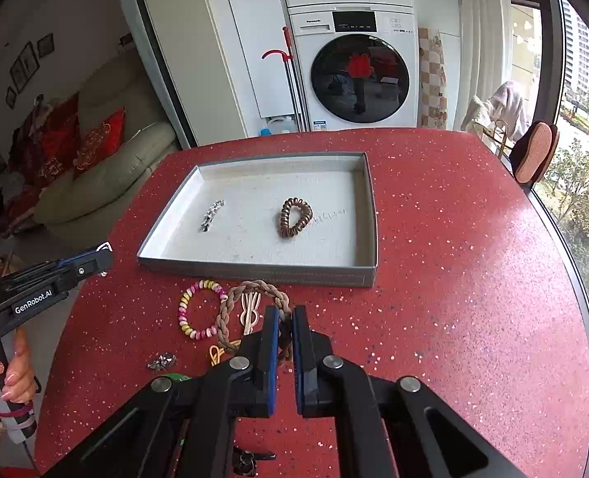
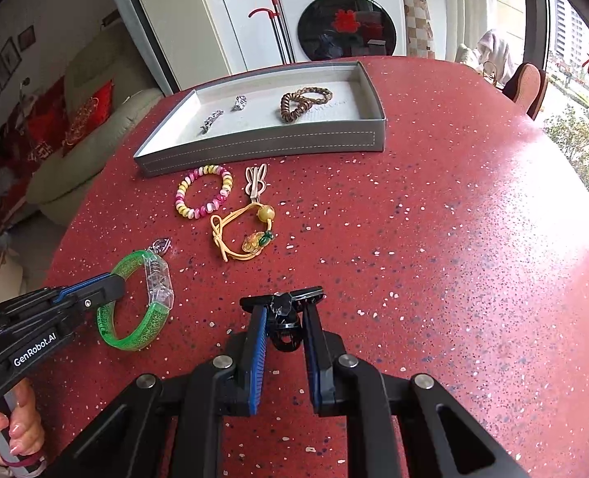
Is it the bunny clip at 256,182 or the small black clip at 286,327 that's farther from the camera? the bunny clip
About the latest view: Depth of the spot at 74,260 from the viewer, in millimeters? 235 mm
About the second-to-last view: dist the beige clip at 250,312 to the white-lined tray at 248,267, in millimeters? 46 mm
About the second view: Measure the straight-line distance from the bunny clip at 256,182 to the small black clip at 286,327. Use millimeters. 153 mm
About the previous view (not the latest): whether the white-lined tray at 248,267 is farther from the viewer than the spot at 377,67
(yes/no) no
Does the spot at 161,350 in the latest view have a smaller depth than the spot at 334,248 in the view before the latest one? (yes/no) yes
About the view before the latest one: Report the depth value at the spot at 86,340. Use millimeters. 248 mm
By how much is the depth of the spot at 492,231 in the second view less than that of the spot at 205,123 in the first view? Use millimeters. 860 mm
